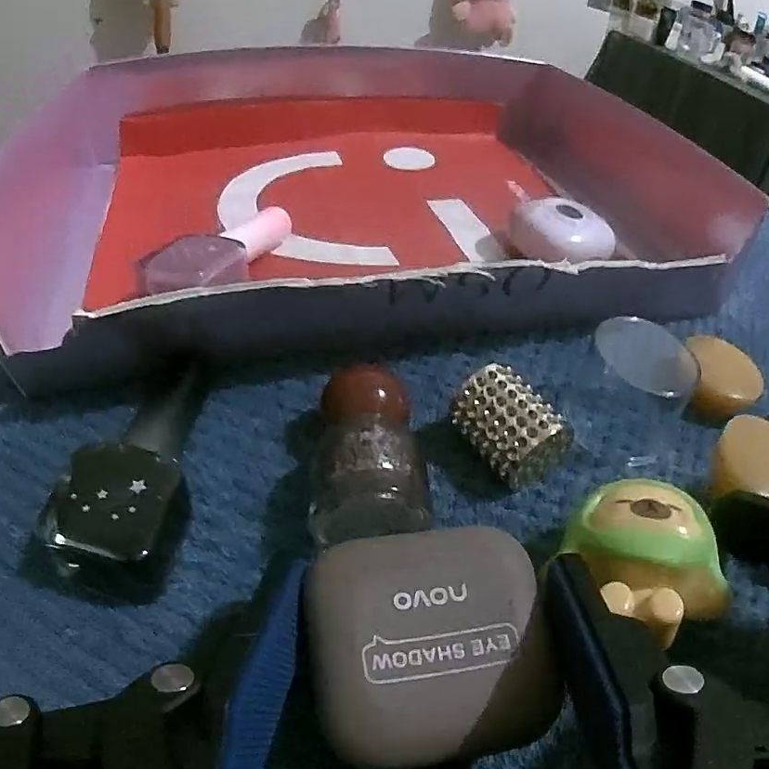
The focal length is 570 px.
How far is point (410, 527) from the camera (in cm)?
13.7
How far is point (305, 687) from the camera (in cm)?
11.8
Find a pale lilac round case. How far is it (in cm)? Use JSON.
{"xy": [565, 233], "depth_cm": 24.2}
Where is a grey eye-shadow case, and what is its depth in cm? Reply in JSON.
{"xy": [425, 646], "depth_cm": 10.0}
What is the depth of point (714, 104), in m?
1.03
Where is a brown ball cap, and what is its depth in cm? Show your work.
Position in the image: (366, 397)
Edge pixels: (323, 392), (408, 396)
Apparent size = √((408 − 323)² + (396 − 392)²) = 85 px
Real size ≈ 2.4 cm
Depth = focal length × real size ÷ apparent size = 570 × 2.4 ÷ 85 = 16.1 cm
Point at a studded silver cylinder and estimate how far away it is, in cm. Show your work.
Position in the image: (511, 423)
Edge pixels: (466, 379), (549, 469)
Apparent size = √((549 − 466)² + (469 − 379)²) = 122 px
Real size ≈ 3.6 cm
Depth = focal length × real size ÷ apparent size = 570 × 3.6 ÷ 122 = 16.8 cm
